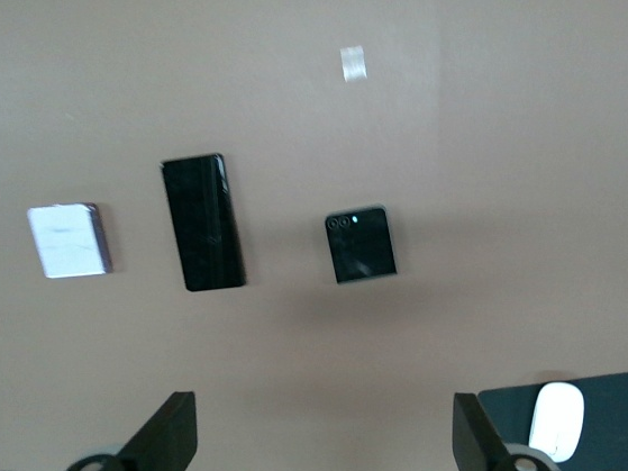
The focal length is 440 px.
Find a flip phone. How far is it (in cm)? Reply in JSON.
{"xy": [361, 246], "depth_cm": 50.7}
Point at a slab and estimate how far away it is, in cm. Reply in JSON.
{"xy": [205, 223], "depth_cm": 50.5}
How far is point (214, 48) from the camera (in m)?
0.467
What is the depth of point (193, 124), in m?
0.487
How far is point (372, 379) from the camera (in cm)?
55.0
